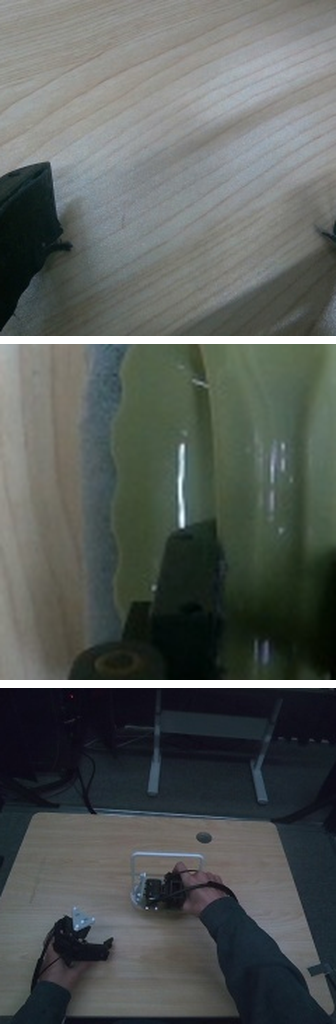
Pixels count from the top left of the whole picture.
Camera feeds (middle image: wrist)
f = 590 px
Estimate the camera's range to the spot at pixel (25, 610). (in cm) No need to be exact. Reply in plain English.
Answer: The z-distance from the camera to the spot at pixel (25, 610) is 16 cm.
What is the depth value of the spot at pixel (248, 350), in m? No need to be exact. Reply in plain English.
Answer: From the lens, the spot at pixel (248, 350) is about 0.09 m away.
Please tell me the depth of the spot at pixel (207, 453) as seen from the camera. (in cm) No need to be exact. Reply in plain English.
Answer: The z-distance from the camera to the spot at pixel (207, 453) is 10 cm.
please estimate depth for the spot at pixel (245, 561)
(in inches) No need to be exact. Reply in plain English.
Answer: In this image, the depth of the spot at pixel (245, 561) is roughly 4 in.
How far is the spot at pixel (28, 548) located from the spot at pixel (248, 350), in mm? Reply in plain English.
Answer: The Euclidean distance from the spot at pixel (28, 548) to the spot at pixel (248, 350) measures 91 mm.
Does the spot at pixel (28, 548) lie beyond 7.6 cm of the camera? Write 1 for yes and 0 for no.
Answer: 1
